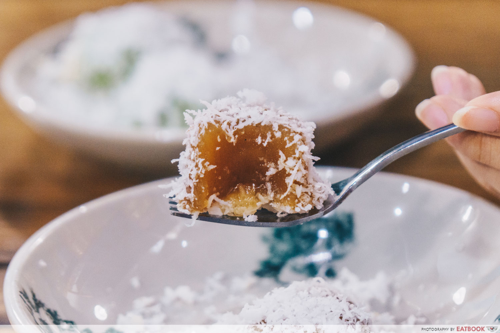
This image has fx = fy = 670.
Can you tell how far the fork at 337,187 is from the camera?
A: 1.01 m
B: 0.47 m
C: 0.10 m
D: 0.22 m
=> D: 0.22 m
